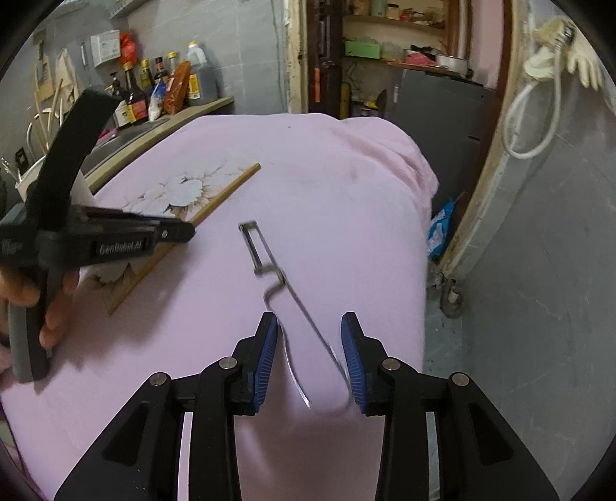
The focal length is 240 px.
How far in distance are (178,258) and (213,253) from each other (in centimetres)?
3.4

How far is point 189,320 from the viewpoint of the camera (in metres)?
0.142

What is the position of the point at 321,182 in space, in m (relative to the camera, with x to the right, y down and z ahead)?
(0.016, -0.079, 0.241)

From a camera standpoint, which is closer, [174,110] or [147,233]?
[147,233]

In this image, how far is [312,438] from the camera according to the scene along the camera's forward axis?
0.314 ft

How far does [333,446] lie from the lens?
93mm

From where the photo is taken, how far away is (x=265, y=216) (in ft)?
0.687

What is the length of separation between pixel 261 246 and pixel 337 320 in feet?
0.276

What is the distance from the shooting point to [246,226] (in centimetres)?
20.1

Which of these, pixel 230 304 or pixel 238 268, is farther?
pixel 238 268

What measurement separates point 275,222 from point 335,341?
0.116 meters

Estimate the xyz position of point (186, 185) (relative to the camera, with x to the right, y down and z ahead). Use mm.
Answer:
(-146, -87, 254)

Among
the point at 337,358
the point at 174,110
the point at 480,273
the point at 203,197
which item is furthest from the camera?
the point at 480,273

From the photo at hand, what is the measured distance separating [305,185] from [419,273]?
0.470ft

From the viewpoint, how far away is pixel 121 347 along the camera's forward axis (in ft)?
0.411

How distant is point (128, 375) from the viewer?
0.112 metres

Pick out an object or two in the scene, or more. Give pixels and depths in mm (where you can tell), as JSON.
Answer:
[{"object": "white holder", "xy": [29, 181]}, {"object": "metal peeler", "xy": [270, 266], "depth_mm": 169}]

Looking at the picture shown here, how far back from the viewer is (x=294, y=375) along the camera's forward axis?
11.9 cm
